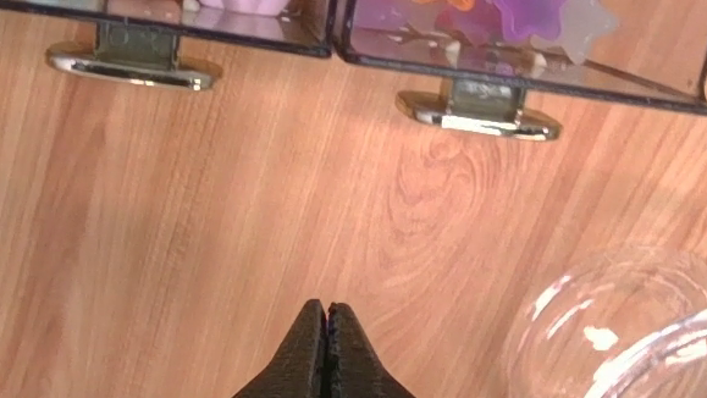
1. What's the camera's distance to point <592, 166>? Reply in plain English.
That's 23.9cm.
2. Work out how far point <491, 112> is from the camera's viewpoint. Reply in plain English.
Roughly 18.2cm from the viewpoint.
3. dist point <592, 166> to point <491, 112>? Reply in plain English.
Best guess: 7.1cm.
4. Less than 53cm from the camera: is that where point <209, 254> is?
Yep
5. Find the distance between point <59, 158> and the camera. Reply in plain English.
That's 21.8cm.
6. need distance point <209, 254> to point <406, 180>
Reply in plain English.
6.2cm
7. So is point <406, 180> further from the camera than 38cm, would you say?
Nope
